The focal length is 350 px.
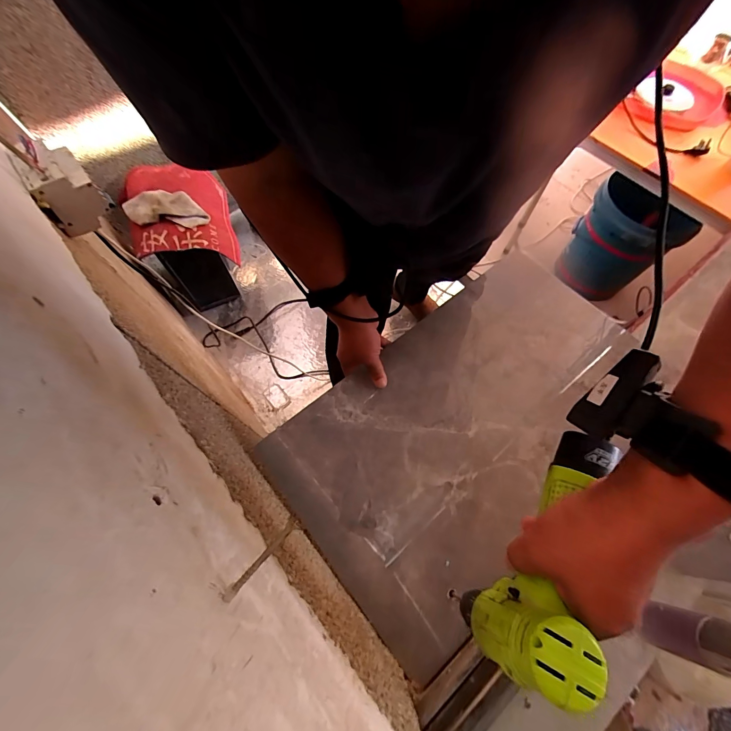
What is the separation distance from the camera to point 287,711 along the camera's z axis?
155mm

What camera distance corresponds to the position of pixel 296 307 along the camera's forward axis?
1331 mm

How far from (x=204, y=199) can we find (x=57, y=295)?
0.96m

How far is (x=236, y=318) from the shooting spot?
131.3 centimetres

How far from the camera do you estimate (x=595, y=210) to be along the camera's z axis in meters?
1.14

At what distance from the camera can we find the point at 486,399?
53.7cm

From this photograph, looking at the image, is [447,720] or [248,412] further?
[248,412]

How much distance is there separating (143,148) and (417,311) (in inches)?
40.72

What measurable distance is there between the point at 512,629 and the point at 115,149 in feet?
4.72

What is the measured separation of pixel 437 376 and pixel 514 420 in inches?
5.22

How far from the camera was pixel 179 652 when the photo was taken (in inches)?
4.99

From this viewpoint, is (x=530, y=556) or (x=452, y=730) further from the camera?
(x=452, y=730)

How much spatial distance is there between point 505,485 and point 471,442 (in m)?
0.07

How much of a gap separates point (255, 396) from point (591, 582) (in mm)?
1116

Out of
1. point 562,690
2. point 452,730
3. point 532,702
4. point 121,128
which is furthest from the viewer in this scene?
point 121,128

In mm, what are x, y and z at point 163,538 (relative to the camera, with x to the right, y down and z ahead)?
(-99, 85, 170)

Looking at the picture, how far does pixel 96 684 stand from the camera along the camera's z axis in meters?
0.10

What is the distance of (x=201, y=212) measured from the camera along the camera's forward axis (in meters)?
1.03

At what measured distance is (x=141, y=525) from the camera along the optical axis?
161mm

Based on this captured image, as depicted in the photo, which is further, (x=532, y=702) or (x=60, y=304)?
(x=532, y=702)

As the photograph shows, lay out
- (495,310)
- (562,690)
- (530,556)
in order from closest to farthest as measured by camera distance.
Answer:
(562,690) → (530,556) → (495,310)

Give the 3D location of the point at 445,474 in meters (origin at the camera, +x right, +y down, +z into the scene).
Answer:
(0.115, 0.156, 0.495)

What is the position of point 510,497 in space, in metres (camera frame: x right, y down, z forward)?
(0.203, 0.186, 0.485)
